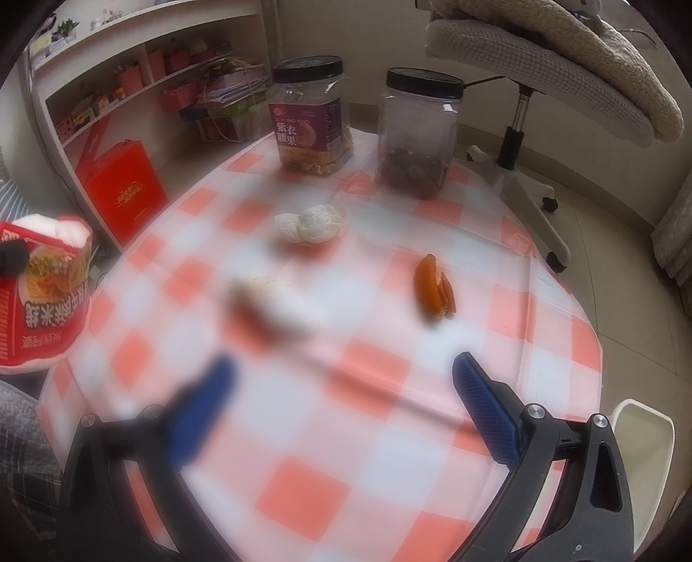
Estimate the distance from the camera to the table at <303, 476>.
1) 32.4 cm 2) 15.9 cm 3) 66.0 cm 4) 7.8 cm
2
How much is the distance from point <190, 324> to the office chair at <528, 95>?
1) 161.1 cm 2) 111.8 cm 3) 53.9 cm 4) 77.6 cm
4
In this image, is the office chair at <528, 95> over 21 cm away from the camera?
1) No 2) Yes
2
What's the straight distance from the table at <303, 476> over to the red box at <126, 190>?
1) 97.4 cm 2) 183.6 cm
1
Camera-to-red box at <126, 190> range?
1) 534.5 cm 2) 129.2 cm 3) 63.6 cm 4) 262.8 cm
3
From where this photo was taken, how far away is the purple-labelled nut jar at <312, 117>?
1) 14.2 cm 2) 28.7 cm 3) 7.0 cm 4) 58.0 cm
2
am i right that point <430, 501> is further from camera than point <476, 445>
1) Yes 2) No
2
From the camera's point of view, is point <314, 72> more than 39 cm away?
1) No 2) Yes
1
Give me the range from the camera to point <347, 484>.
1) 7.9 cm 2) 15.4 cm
2
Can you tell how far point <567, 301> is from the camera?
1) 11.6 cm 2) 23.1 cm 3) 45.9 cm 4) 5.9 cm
2
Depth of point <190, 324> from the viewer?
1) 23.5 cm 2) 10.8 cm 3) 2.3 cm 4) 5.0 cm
1
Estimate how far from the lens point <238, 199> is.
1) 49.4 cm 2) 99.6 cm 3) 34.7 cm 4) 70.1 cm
3
